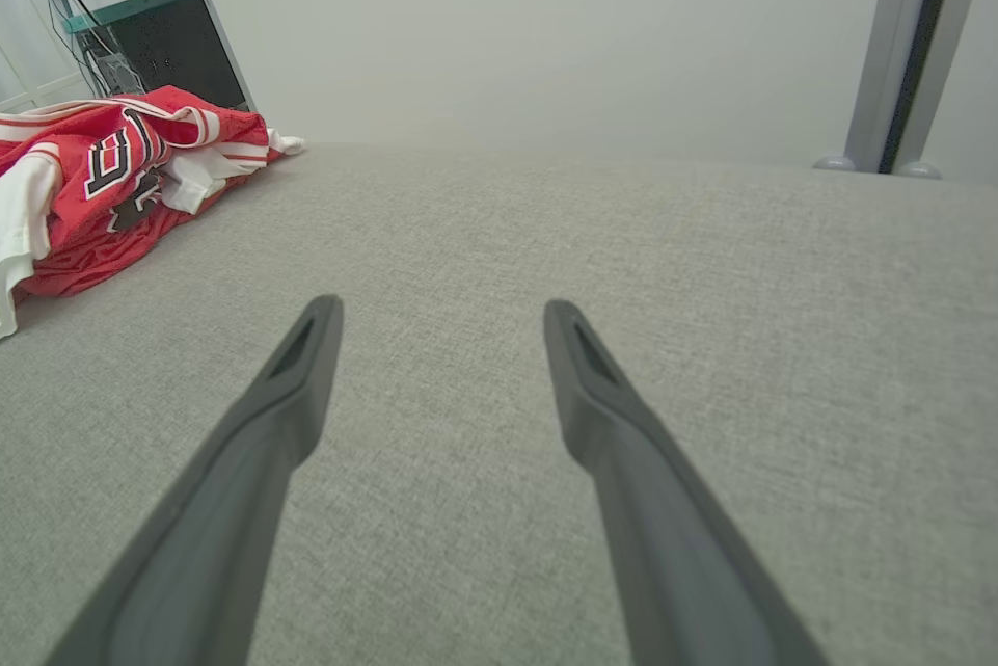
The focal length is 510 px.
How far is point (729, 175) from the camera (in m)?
0.299
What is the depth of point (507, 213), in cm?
29.7
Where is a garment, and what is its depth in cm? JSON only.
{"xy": [58, 210], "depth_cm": 31.2}
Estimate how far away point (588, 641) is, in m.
0.119
